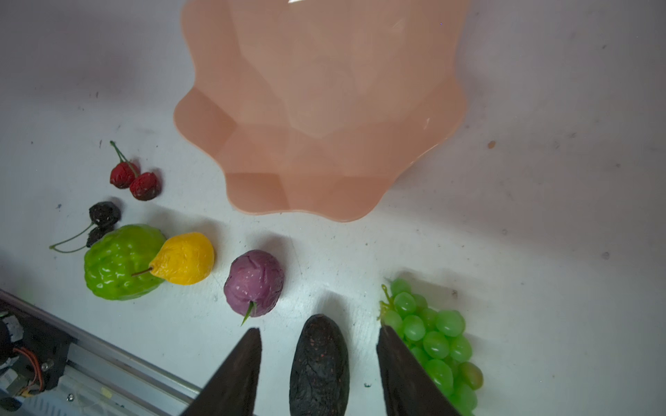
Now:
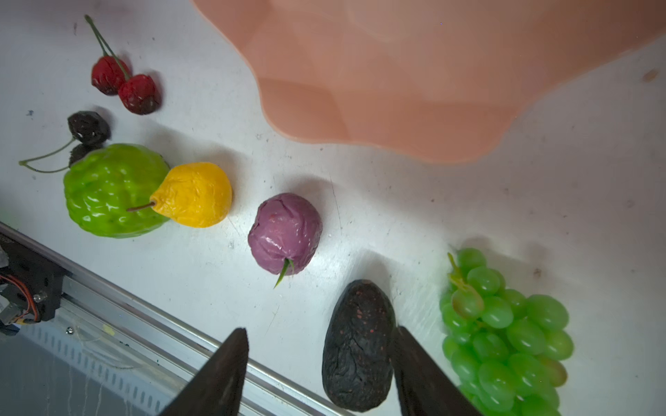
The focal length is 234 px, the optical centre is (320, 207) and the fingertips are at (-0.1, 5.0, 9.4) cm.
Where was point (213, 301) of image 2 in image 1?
[201, 351]
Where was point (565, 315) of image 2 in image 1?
[462, 323]
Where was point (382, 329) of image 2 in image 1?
[330, 353]
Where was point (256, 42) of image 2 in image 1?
[225, 149]
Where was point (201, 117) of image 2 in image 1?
[191, 197]
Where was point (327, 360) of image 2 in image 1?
[291, 387]
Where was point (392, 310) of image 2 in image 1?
[342, 337]
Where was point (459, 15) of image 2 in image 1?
[361, 119]
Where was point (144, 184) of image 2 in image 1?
[145, 254]
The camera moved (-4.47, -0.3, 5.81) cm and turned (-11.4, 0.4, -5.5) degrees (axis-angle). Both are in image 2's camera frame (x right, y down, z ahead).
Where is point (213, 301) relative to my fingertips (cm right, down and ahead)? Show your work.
In image 1: (201, 351)
Lens distortion: small, but non-square pixels can throw off triangulation
Estimated depth ≈ 24.3 cm
Right of the camera ≈ -11.1 cm
Down from the camera ≈ 9.2 cm
Offset = (right, down, depth) - fingertips = (-11.1, 9.2, 24.3) - (-0.1, 5.0, 9.4) = (-11.0, 4.2, 14.9) cm
Between the fingers? no
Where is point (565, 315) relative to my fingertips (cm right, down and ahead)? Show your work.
In image 1: (462, 323)
Lens distortion: small
Without the rotation = (462, 323) rotated by (11.4, -0.4, 5.5) degrees = (440, 281)
Parallax in x = 440 - 565 = -125 px
Pixels from centre = 440 - 320 = 120 px
Depth = (focal length × move right - pixels from centre × move ahead) / parallax = (234 × (-4.47) - 120 × 5.81) / (-125) = (-1045.98 - 697.2) / (-125) = -1743.18 / (-125) = 13.9 cm
Right of the camera ≈ 14.7 cm
Down from the camera ≈ 6.1 cm
Offset = (right, down, depth) - fingertips = (14.7, 6.1, 13.9) - (-0.1, 5.0, 9.4) = (14.8, 1.1, 4.5) cm
Between the fingers? no
